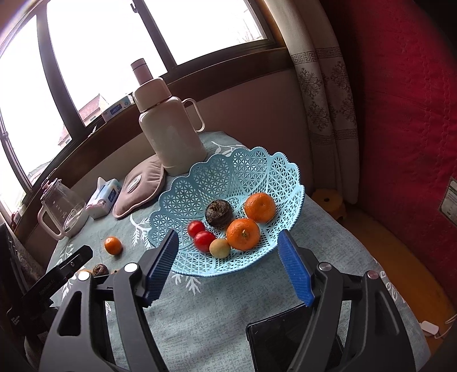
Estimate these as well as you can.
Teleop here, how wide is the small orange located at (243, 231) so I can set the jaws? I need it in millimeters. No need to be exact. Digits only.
39

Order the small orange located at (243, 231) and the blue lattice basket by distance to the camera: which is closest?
small orange

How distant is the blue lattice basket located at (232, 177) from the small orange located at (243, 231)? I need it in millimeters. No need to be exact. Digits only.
134

